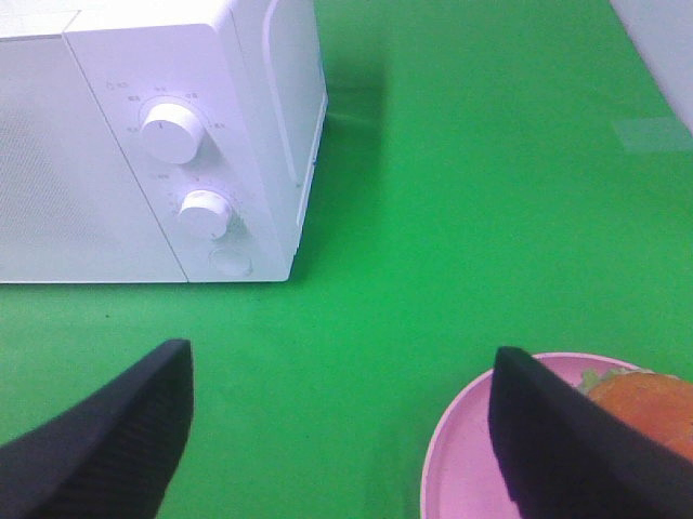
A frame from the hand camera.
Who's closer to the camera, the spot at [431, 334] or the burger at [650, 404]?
The burger at [650, 404].

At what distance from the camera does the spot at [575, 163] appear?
21.4 inches.

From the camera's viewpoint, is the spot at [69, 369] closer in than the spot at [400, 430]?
No.

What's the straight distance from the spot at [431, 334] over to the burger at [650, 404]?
7.1 inches.

